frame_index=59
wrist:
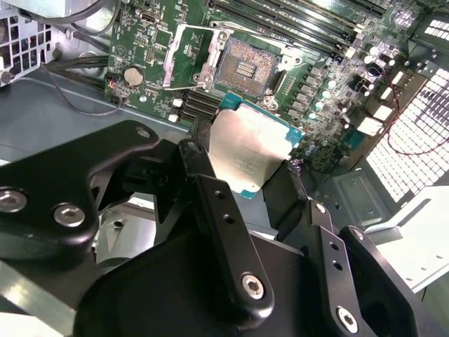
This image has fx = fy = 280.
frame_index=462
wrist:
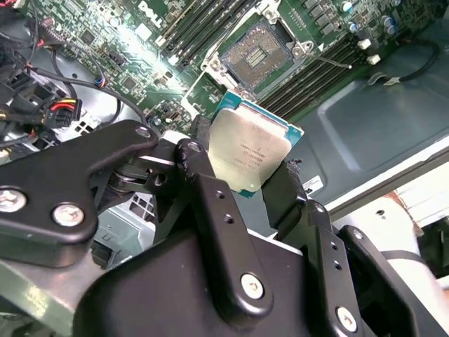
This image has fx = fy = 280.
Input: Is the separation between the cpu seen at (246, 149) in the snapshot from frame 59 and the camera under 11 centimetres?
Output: No
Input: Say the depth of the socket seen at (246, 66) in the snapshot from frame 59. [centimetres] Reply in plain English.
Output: The depth of the socket seen at (246, 66) in the snapshot from frame 59 is 29.7 centimetres.
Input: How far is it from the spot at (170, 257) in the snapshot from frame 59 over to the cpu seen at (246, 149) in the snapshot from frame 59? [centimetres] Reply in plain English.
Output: The real-world distance between the spot at (170, 257) in the snapshot from frame 59 and the cpu seen at (246, 149) in the snapshot from frame 59 is approximately 8.4 centimetres.
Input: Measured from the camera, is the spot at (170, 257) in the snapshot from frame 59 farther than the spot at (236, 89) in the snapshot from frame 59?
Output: No
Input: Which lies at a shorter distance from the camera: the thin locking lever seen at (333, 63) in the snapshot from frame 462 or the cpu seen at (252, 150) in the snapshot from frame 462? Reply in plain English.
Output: Of the thin locking lever seen at (333, 63) in the snapshot from frame 462 and the cpu seen at (252, 150) in the snapshot from frame 462, the lower depth value goes to the cpu.
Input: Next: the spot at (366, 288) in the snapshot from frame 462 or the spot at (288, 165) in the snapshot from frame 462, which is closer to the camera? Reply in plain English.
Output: Comparing how far the spot at (366, 288) in the snapshot from frame 462 and the spot at (288, 165) in the snapshot from frame 462 are from the camera, the nearer is the spot at (366, 288) in the snapshot from frame 462.
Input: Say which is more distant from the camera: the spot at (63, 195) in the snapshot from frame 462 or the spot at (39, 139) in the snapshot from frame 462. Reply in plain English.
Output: Between the spot at (63, 195) in the snapshot from frame 462 and the spot at (39, 139) in the snapshot from frame 462, the object deeper in the scene is the spot at (39, 139) in the snapshot from frame 462.
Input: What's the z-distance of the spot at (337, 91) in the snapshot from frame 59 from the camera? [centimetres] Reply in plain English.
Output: Seen from the camera, the spot at (337, 91) in the snapshot from frame 59 lies at a depth of 31.1 centimetres.
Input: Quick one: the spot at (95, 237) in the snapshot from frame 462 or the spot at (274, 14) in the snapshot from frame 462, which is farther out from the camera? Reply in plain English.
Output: Given the spot at (274, 14) in the snapshot from frame 462 and the spot at (95, 237) in the snapshot from frame 462, the farther one from the lens is the spot at (95, 237) in the snapshot from frame 462.
